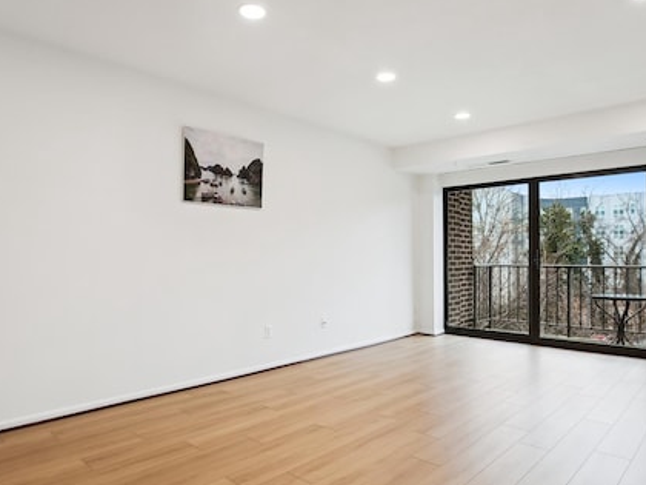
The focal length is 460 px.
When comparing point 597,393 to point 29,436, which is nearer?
point 29,436

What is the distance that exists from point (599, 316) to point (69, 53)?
5.79 meters

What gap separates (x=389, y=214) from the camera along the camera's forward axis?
604cm

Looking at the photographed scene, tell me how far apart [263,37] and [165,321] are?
7.24 feet

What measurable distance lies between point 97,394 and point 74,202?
1.36 m

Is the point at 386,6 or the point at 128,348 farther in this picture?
the point at 128,348

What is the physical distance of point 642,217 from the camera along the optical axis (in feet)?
16.0

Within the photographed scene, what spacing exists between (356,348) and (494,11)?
3.79m

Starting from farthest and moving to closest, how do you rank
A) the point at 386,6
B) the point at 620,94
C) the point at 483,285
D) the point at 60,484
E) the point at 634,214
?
the point at 483,285 > the point at 634,214 > the point at 620,94 > the point at 386,6 > the point at 60,484

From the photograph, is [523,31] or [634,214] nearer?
[523,31]

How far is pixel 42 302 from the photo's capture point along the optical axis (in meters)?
3.04

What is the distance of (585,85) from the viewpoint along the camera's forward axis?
3.74 m

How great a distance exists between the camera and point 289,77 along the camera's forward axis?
3.69 metres

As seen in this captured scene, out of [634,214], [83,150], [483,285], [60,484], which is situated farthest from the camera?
[483,285]

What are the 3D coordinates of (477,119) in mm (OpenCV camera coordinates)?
(1567, -1239, 4685)

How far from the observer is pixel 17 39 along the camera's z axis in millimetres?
3023

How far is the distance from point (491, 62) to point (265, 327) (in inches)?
116

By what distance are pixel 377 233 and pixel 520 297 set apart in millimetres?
2021

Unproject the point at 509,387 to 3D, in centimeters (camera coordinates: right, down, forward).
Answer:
(154, 120, 374)

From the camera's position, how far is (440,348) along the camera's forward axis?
5.38 m

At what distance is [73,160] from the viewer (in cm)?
321

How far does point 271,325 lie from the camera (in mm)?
4465

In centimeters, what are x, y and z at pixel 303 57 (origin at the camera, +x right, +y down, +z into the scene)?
(-13, -130, 332)
